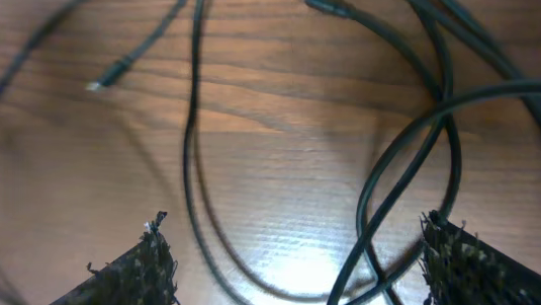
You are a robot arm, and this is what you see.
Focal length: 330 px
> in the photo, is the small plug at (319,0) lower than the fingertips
No
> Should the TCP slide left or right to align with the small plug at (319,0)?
Right
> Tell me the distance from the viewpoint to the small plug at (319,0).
7.5 inches
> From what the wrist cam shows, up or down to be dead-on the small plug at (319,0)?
Up
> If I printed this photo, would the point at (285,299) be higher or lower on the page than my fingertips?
Lower
